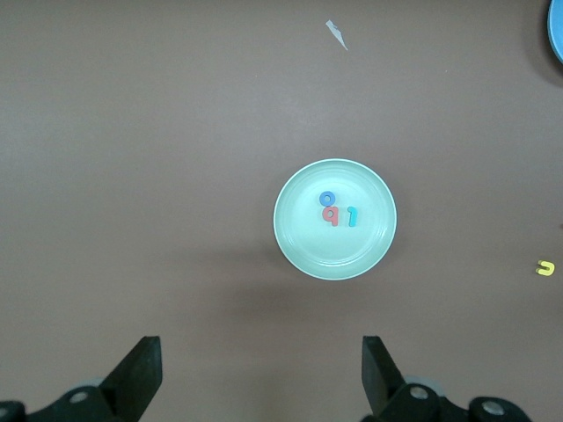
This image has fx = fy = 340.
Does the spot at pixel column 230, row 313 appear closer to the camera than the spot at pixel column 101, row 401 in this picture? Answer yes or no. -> No
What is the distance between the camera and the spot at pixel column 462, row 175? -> 55.6 cm
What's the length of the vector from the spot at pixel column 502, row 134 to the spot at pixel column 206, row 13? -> 51.3 cm
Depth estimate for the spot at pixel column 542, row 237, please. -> 56.5 cm
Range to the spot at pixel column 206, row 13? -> 53.5 cm
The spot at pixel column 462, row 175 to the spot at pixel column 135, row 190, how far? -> 54.3 cm
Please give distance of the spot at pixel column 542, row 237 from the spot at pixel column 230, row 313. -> 54.4 cm
